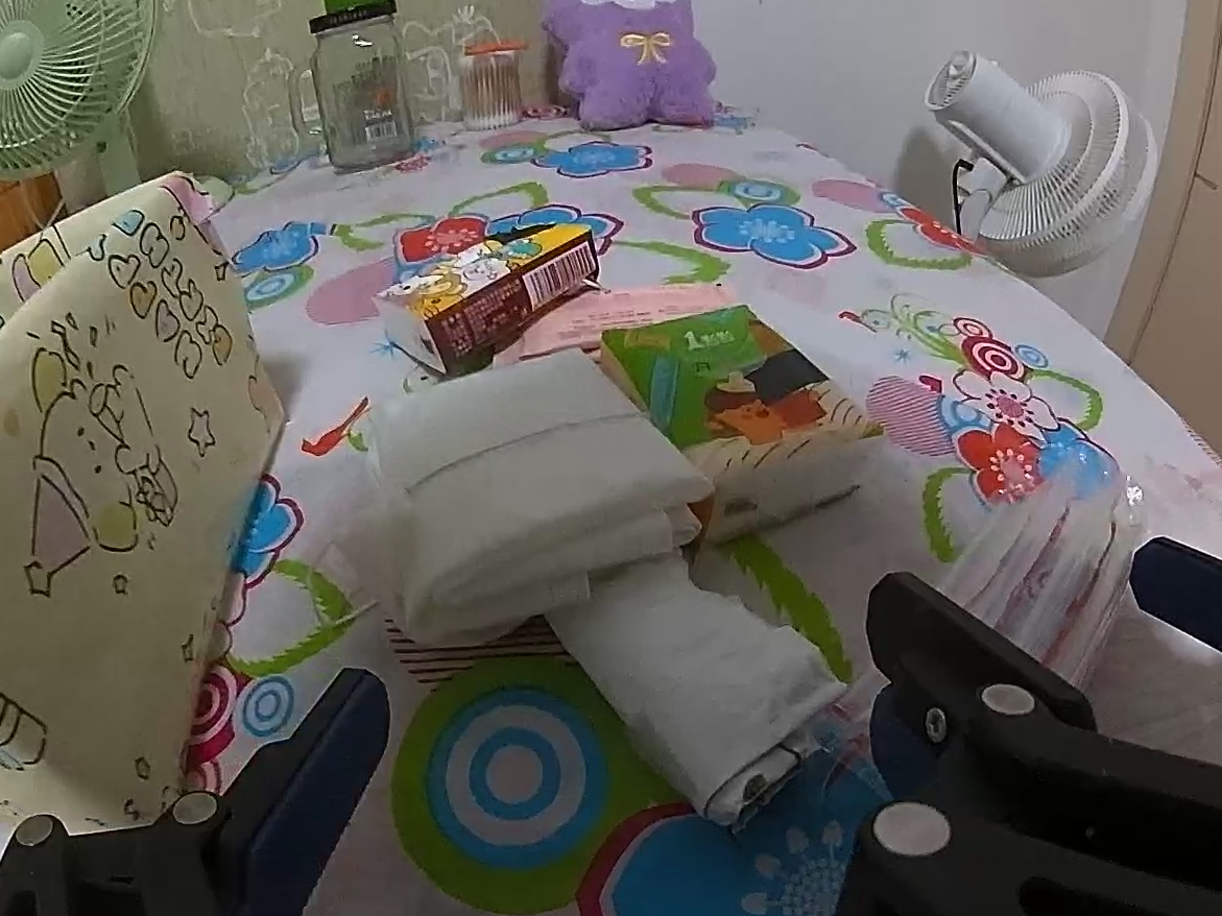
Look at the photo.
<question>If the small jar at (x=355, y=73) stays put and the white fan at (x=1062, y=158) is nudged so they separate, which way is the white fan at (x=1062, y=158) nudged, right or left, as the camera sees it?
A) right B) left</question>
<answer>A)</answer>
<question>If an object sitting exactly at the photo's centre swapped places with the small jar at (x=355, y=73), which way would the small jar at (x=355, y=73) move, left or right?
A) right B) left</question>
<answer>A)</answer>
<question>Is a rightward move in the image the correct choice for getting from the purple plush rabbit at (x=621, y=16) to the white fan at (x=1062, y=158)?
A) yes B) no</question>
<answer>A)</answer>
